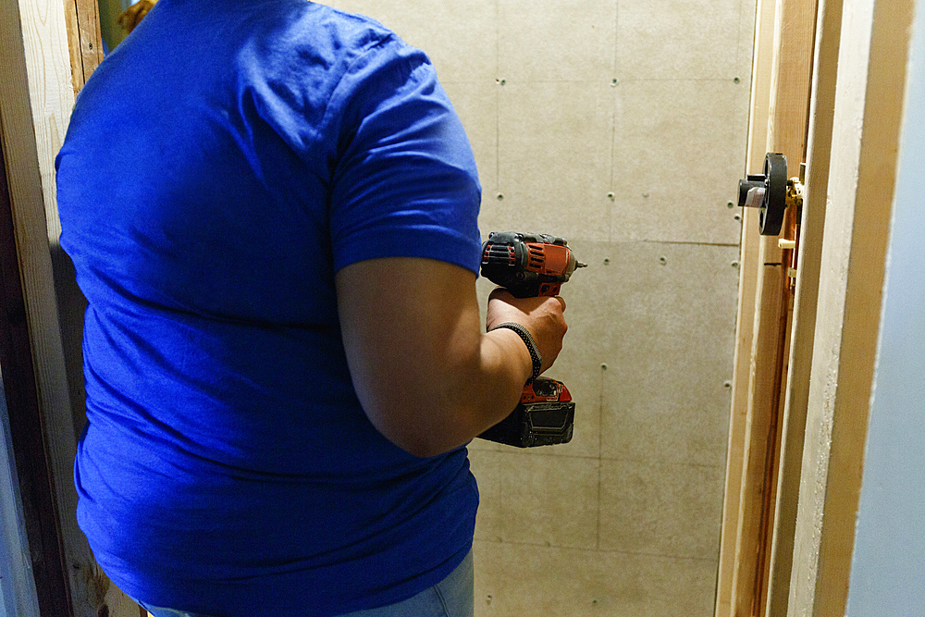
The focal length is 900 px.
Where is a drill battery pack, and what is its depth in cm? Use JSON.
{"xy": [537, 417], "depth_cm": 108.6}
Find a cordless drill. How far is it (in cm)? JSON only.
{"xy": [533, 281], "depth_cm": 104.6}
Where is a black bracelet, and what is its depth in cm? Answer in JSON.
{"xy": [528, 344], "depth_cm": 88.1}
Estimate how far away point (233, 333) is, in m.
0.737
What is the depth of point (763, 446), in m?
1.434
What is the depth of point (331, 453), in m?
0.762
